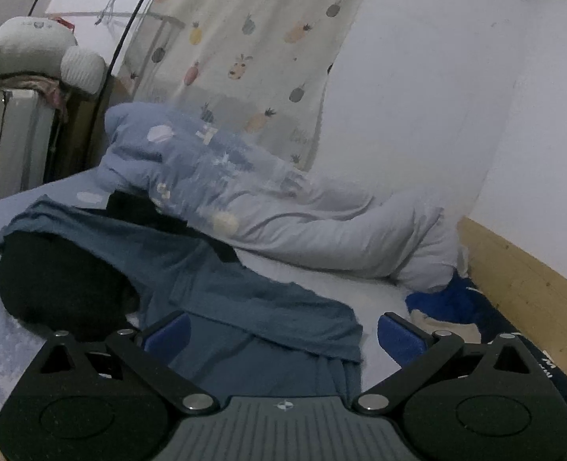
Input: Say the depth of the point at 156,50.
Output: Roughly 47.3 in.
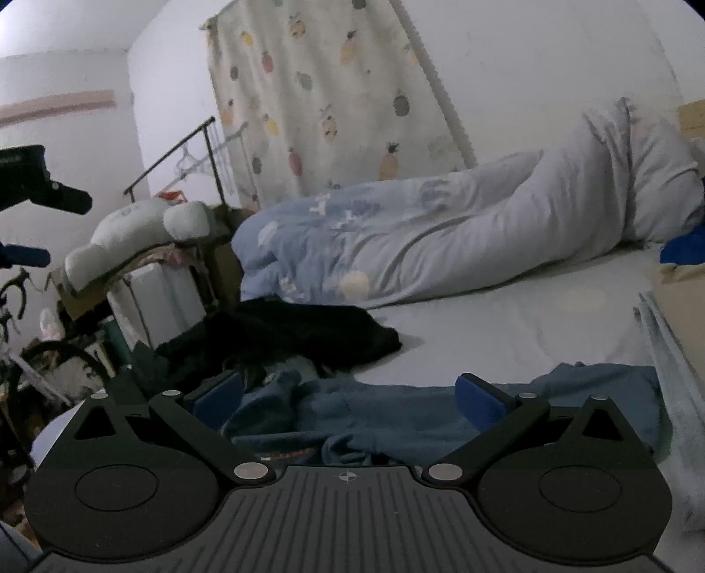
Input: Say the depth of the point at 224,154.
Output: Roughly 60.4 in.
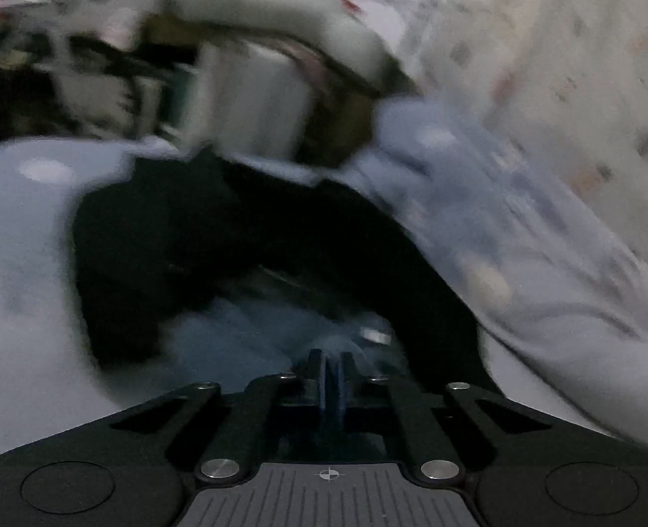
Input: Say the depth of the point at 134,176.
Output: Roughly 17.3 in.
